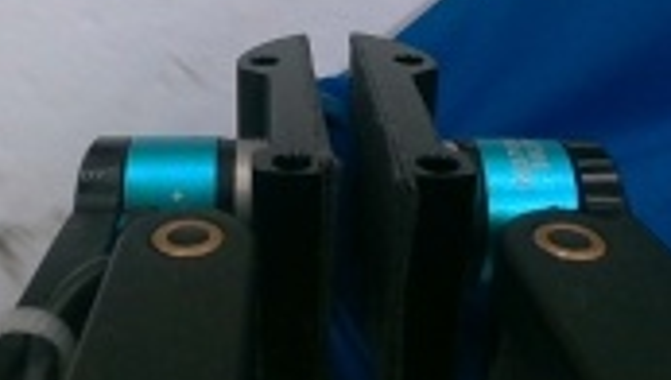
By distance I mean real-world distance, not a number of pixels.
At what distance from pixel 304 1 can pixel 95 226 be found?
0.081 m

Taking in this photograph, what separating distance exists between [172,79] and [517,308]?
85 mm

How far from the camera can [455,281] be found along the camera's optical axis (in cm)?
8.6

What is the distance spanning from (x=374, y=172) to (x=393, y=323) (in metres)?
0.016

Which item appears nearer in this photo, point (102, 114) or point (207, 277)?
point (207, 277)

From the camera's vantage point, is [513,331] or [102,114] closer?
[513,331]

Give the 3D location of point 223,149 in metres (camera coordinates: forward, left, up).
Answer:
(0.088, 0.012, 0.004)

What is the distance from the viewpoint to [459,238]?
0.085 m

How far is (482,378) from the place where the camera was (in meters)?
0.087

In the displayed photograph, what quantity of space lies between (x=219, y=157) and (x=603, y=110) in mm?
75

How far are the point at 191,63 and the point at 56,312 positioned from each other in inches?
3.07

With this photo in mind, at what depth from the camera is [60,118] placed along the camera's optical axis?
13.6cm

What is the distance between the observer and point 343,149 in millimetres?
109

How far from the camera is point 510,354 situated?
0.255 feet

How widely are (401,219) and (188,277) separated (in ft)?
0.080

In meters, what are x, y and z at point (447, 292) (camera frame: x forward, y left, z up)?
(0.087, -0.011, -0.010)

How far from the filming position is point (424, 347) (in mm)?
89

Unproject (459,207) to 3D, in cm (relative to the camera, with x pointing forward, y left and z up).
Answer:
(8.4, -1.2, -0.1)

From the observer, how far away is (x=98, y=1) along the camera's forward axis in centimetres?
14.5

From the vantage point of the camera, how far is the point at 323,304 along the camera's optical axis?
0.289 feet
